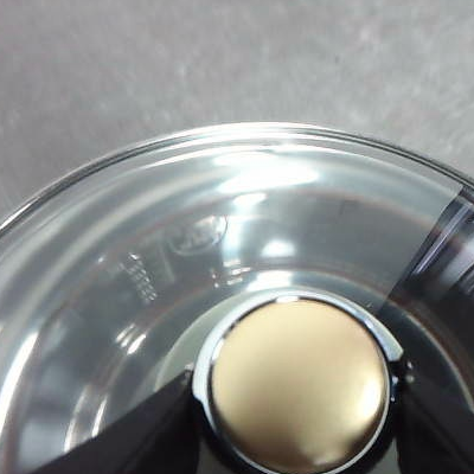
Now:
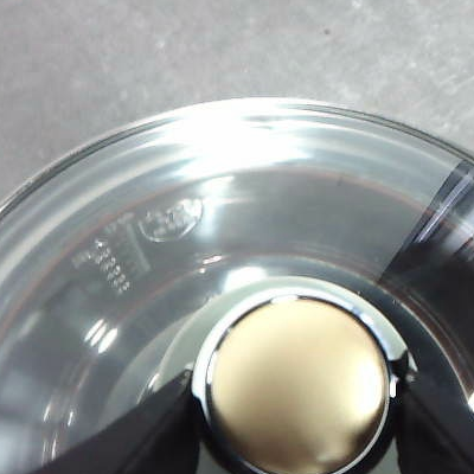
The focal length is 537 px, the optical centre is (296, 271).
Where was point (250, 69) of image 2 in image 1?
[265, 94]
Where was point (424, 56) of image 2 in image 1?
[428, 83]
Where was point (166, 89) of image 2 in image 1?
[186, 113]
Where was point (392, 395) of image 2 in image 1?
moved
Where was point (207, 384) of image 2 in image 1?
moved
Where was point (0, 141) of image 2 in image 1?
[31, 160]
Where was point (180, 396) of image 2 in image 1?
on the gripper
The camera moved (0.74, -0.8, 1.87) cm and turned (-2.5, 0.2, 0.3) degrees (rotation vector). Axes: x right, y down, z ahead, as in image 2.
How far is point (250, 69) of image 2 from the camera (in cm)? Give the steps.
In image 1: (265, 94)
Lens distortion: small
Corrected for the turn = (265, 94) rotated by (2.5, -0.2, -0.3) degrees = (262, 68)
Shift in x = 262 − 250 = 12 px
Pixels from centre = 262 − 296 = -34 px
Depth = (focal length × move right − pixels from centre × move ahead) / shift = (537 × 0.74 − (-34) × 1.87) / 12 = (397.38 − (-63.58)) / 12 = 460.96 / 12 = 38.4 cm
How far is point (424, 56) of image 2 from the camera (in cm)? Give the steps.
In image 1: (428, 83)
Lens distortion: small
Corrected for the turn = (428, 83) rotated by (2.5, -0.2, -0.3) degrees = (427, 56)
Shift in x = 427 − 424 = 3 px, too small to triangulate
Estimated depth ≈ 40.9 cm
